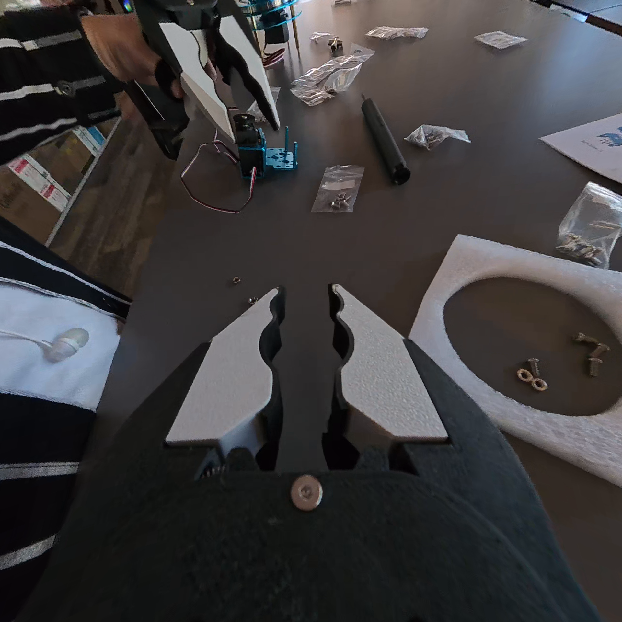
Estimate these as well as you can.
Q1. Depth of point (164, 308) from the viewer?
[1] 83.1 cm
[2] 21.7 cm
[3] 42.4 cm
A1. 2

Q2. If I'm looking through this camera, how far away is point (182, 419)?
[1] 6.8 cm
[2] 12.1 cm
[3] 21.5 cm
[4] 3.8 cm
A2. 1

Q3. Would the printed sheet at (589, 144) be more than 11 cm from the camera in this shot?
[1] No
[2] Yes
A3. 2

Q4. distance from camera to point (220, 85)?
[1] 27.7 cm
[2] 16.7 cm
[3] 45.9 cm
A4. 3

